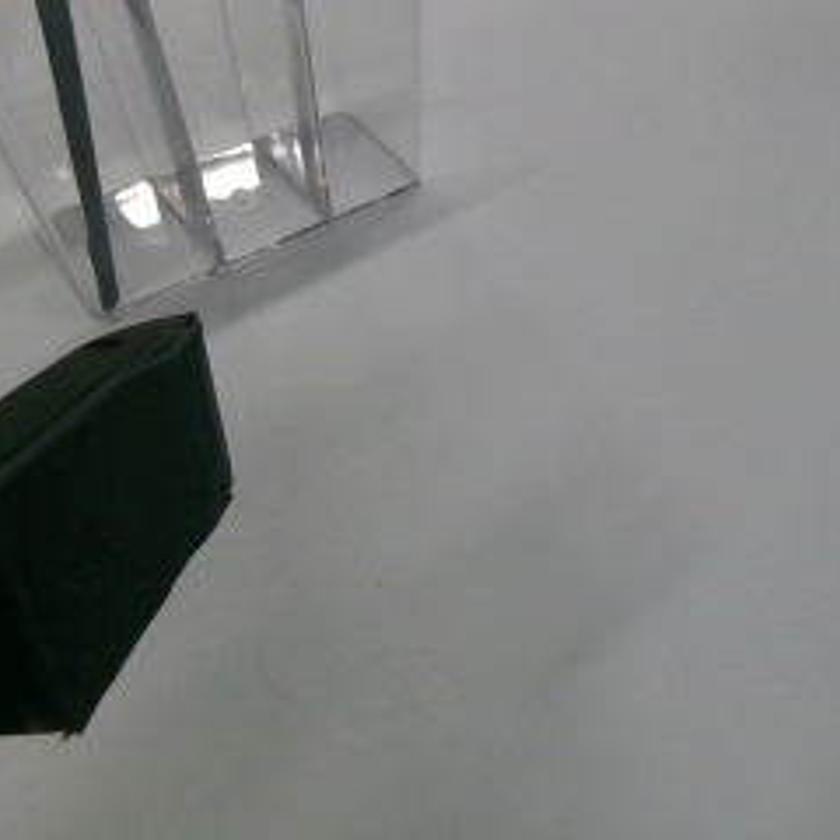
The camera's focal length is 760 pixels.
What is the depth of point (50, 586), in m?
0.063
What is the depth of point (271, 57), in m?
0.213
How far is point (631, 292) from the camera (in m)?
0.270
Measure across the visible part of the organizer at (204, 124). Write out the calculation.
True span ≈ 13.0 cm
Opposite edges: (5, 157), (418, 157)
Apparent span = 418 - 5 = 413 px
